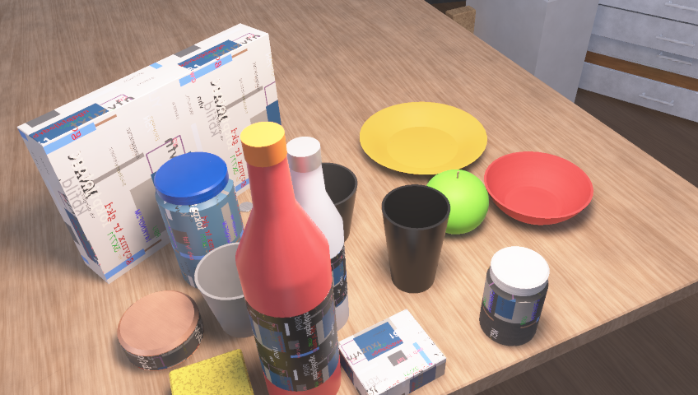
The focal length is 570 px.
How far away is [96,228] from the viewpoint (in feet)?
2.126

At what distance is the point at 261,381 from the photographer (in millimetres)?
586

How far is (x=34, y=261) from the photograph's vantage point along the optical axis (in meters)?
0.730

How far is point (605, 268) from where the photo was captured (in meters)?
0.680

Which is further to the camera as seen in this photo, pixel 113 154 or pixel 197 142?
pixel 197 142

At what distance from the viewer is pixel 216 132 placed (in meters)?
0.729

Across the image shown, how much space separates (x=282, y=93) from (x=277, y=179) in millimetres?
647

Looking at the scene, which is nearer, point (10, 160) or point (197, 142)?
point (197, 142)

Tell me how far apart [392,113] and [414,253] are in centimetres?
36.5

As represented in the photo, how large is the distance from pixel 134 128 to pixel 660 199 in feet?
2.197

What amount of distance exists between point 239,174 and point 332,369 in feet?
1.140

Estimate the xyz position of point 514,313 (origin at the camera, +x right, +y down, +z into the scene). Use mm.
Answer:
(163, 114, 564)

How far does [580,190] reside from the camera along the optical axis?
747 millimetres

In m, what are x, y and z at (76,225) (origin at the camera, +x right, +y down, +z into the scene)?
(-0.305, 0.031, 0.643)

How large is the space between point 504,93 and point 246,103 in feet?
1.542

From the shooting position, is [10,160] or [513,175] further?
[10,160]

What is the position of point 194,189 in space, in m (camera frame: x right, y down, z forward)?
(-0.158, -0.008, 0.589)

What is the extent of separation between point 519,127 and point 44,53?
95.6 cm

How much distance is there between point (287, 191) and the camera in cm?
41.2

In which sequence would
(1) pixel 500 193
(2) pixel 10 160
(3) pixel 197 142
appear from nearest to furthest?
(3) pixel 197 142 < (1) pixel 500 193 < (2) pixel 10 160

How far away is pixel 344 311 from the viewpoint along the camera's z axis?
2.037ft

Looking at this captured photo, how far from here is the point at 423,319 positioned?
2.084 feet

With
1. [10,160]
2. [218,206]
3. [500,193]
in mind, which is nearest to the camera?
[218,206]
